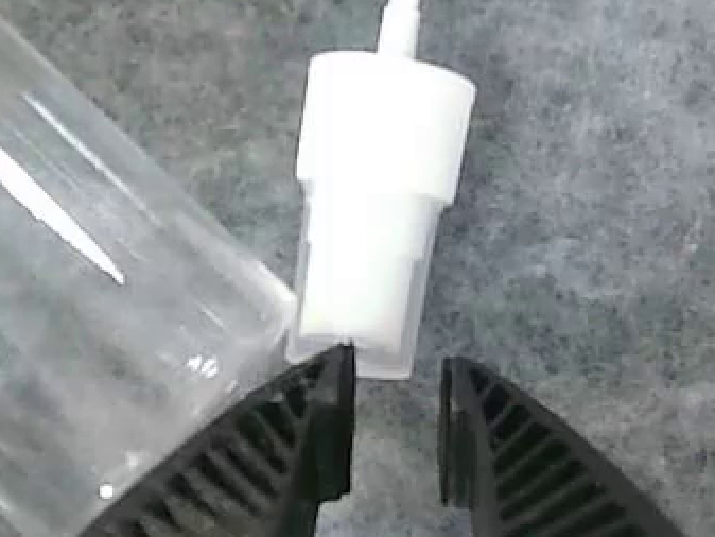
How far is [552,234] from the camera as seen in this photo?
14.0 centimetres

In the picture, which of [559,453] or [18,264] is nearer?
[559,453]

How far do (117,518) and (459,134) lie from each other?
0.210ft

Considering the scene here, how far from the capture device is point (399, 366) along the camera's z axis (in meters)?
0.134

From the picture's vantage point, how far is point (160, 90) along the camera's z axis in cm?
14.9

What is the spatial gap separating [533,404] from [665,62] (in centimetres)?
5.8

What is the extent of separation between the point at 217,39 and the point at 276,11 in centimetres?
1.0

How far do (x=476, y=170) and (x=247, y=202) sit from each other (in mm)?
35

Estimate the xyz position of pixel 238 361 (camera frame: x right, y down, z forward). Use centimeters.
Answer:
(-1.7, 1.4, 14.4)

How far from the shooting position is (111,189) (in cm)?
14.8

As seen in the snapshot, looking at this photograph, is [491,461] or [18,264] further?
[18,264]

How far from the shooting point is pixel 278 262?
145 millimetres

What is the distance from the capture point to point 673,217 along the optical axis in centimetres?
13.8

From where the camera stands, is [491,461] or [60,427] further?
[60,427]

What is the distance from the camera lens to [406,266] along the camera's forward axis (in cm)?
13.0

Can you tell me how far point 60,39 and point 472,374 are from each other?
3.23 inches

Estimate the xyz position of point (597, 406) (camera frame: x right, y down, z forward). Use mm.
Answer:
(35, 20, 138)

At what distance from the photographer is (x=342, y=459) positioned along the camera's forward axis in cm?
12.2

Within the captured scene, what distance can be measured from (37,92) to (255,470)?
7.5cm

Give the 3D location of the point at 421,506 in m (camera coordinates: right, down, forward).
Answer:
(0.009, 0.034, 0.140)

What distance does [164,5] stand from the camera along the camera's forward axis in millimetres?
150
